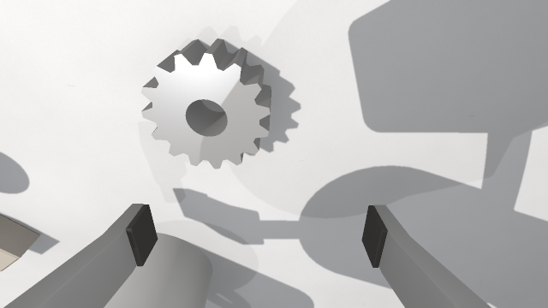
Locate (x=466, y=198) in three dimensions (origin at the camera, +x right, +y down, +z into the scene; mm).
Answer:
(96, 22, 130)

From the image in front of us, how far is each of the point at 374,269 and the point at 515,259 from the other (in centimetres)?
8.5

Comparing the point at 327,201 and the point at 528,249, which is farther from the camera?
the point at 528,249

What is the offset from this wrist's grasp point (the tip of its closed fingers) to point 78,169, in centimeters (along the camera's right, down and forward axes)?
(-8.6, -2.3, 0.8)

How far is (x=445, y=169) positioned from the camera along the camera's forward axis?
0.393ft

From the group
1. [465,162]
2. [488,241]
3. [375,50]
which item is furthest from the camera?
[488,241]

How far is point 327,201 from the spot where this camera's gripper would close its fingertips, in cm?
3.9

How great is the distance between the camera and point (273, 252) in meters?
0.159

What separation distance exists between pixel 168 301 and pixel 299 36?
5.20 inches

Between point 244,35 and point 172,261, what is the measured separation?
12.0cm

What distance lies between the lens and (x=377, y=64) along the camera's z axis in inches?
3.66

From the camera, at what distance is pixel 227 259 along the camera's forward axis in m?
0.163

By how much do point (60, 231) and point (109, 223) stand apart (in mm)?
32

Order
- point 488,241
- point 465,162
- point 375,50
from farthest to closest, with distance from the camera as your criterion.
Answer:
point 488,241 > point 465,162 > point 375,50

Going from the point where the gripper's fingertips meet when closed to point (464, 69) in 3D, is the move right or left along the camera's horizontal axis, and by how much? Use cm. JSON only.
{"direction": "right", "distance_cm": 7.5}

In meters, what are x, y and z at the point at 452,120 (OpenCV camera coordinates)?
(0.072, -0.013, 0.105)

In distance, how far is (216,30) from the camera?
87 millimetres

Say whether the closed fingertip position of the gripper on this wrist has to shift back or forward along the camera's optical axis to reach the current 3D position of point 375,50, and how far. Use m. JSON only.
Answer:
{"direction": "back", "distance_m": 0.025}

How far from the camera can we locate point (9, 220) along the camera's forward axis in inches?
5.62

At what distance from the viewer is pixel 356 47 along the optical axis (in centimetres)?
9.0

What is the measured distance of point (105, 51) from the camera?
0.092 m

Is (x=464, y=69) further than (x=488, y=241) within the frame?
No

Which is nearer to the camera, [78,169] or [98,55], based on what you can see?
[98,55]

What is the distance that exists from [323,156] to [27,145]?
131 mm

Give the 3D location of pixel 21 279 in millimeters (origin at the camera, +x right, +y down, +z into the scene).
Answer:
(-175, 87, 181)

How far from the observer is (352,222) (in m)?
0.142

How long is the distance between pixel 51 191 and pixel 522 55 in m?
0.209
